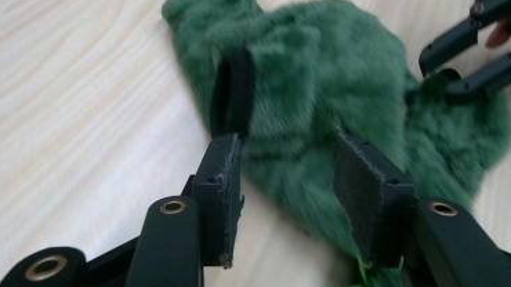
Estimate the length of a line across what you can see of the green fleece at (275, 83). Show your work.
Actual size ~ 24.4 cm
Edge pixels: (163, 14), (470, 203)
Apparent size = sqrt((470 - 163)**2 + (203 - 14)**2) = 361 px
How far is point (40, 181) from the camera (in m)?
0.162
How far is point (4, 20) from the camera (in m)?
0.211
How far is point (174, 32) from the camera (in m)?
0.223
